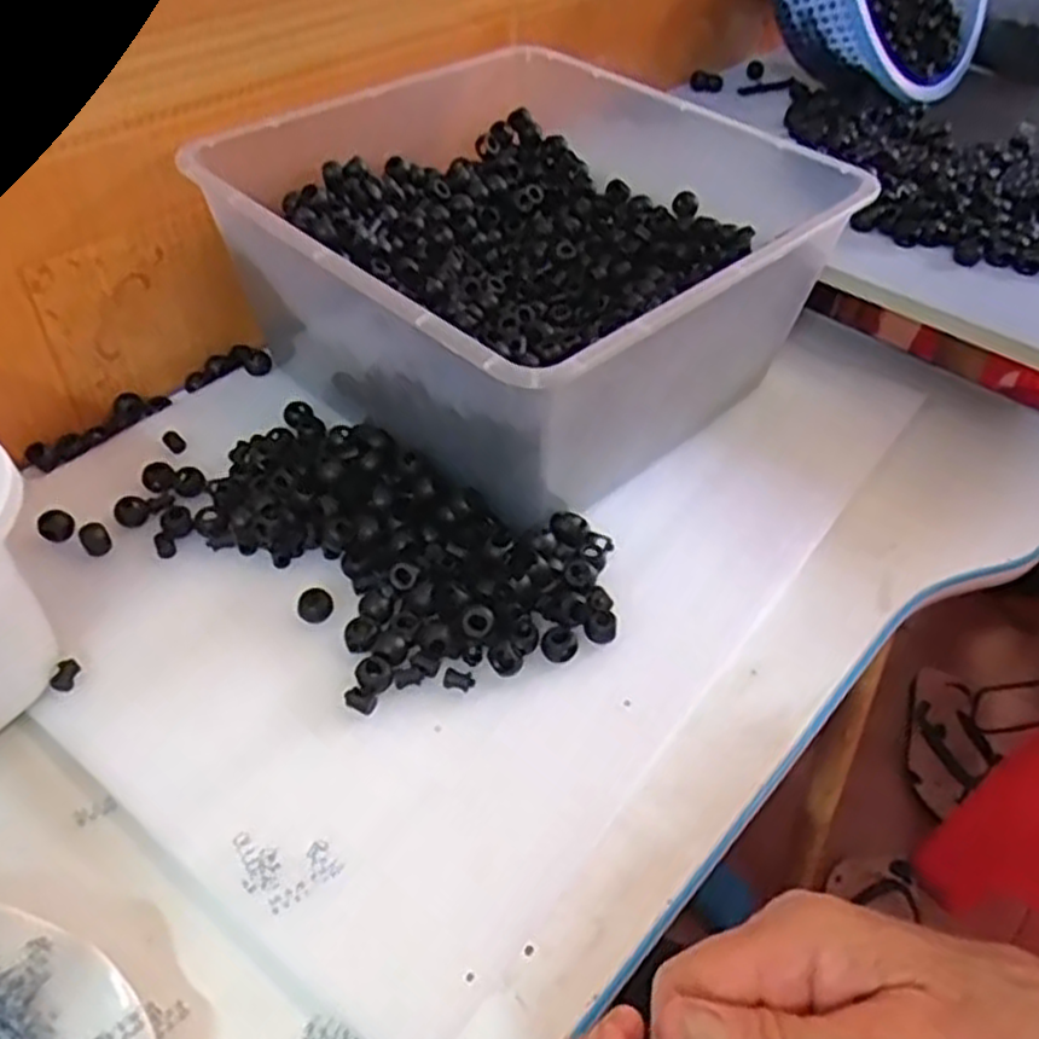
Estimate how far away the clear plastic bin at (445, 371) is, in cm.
56.6
